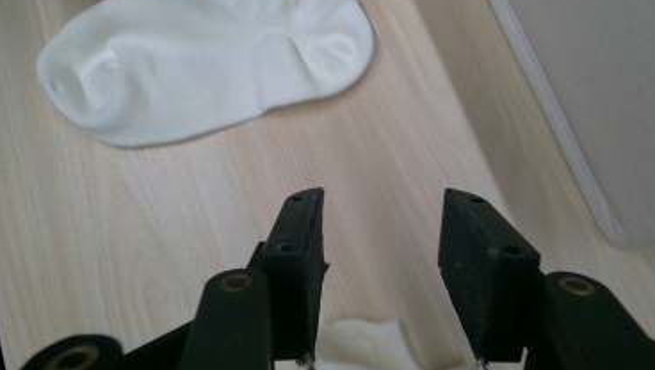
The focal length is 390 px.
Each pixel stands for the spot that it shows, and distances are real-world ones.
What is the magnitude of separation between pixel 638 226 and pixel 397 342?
0.359 feet

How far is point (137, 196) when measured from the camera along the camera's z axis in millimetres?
190

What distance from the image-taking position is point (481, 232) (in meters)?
0.077

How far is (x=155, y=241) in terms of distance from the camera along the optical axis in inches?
7.27

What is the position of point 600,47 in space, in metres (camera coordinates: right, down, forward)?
(0.103, -0.052, 0.140)

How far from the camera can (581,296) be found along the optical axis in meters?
0.062

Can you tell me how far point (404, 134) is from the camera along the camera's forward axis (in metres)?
0.187

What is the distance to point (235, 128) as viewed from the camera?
19.4 cm

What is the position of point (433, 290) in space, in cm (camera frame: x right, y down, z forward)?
(4.8, 4.8, 17.2)

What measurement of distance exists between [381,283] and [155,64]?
0.157 meters

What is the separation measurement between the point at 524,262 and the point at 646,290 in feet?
0.496

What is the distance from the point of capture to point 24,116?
203mm

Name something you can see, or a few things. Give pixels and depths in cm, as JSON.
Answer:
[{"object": "sock", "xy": [209, 57], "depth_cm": 20.0}]

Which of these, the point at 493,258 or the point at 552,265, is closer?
the point at 493,258

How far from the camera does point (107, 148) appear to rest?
19.6cm

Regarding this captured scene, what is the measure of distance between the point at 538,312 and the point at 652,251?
0.507 feet

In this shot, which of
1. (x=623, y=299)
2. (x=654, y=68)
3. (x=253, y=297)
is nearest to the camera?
(x=253, y=297)

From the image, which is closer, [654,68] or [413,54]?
[654,68]
